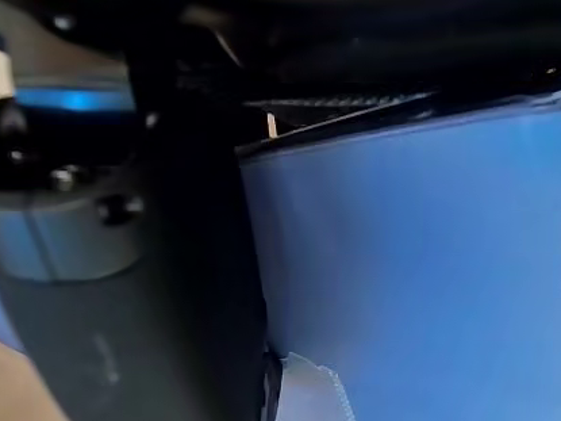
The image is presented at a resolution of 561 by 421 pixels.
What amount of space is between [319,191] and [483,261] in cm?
2.8

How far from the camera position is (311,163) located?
0.220 ft

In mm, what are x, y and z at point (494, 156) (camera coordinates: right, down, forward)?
(27, -7, 48)

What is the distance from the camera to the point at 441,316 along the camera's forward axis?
65 mm

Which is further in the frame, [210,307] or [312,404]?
[312,404]

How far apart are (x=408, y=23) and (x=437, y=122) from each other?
15mm

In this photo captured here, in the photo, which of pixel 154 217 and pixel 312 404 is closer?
pixel 154 217

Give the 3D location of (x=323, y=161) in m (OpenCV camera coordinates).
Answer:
(0.007, -0.008, 0.066)

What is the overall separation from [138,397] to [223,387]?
0.01 m

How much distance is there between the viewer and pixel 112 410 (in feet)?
0.22

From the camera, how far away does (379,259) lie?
2.65 inches

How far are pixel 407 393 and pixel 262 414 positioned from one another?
0.097ft

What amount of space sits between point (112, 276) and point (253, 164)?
0.03 m

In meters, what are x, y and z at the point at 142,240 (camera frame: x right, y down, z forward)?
(-0.017, 0.004, 0.056)

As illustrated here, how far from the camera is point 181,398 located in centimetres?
6.4

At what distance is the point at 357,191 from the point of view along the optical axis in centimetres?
6.4

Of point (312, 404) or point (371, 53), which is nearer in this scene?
point (371, 53)

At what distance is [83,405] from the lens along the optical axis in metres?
0.07

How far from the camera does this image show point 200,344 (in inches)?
2.43

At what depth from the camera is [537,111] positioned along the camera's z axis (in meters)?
0.04

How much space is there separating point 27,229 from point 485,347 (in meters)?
0.07
